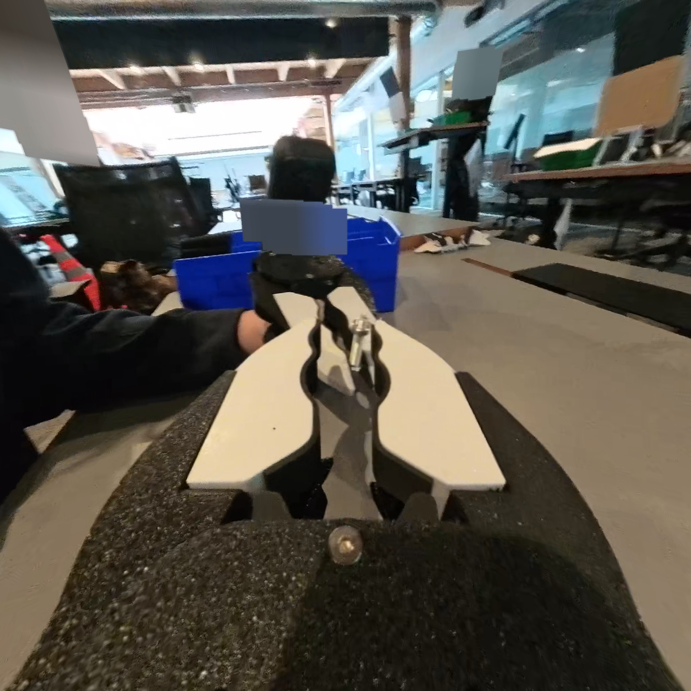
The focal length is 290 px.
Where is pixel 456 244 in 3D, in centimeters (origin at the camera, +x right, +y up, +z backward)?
(24.5, 22.2, -63.8)

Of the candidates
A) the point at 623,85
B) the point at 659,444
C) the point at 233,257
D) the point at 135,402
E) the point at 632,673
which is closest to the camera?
the point at 632,673

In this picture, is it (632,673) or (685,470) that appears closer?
(632,673)

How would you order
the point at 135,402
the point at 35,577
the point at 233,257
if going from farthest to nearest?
the point at 233,257, the point at 135,402, the point at 35,577

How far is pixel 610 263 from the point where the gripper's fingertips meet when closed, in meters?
0.57

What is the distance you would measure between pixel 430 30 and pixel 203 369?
20.859ft

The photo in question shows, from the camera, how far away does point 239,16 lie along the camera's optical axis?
346.4cm

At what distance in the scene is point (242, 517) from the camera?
0.06m

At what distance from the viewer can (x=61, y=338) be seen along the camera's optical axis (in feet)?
0.84

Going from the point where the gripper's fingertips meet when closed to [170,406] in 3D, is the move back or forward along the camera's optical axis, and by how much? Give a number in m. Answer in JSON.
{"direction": "forward", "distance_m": 0.130}

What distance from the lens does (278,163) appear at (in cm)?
18.7

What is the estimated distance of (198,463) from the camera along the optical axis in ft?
0.21

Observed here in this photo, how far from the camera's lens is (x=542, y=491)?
0.198ft

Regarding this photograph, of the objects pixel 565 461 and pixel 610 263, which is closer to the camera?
pixel 565 461

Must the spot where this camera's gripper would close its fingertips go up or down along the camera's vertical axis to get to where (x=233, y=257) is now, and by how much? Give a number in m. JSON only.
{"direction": "up", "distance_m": 0.096}

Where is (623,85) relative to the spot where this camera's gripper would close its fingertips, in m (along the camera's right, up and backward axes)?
(1.273, 1.184, -1.187)

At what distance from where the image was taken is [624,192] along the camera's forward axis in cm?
135.5

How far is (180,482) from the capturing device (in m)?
0.06

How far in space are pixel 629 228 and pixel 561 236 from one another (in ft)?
6.19

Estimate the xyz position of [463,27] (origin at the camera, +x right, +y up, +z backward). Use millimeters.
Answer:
(1841, 4958, -4515)

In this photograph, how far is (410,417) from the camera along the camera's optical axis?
0.253 feet

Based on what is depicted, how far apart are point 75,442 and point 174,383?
0.278ft

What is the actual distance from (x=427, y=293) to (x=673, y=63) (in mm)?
1711

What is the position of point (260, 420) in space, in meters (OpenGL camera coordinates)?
(-0.022, -0.020, -0.076)

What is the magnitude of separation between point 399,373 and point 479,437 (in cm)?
3.0

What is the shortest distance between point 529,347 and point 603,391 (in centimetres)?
7.5
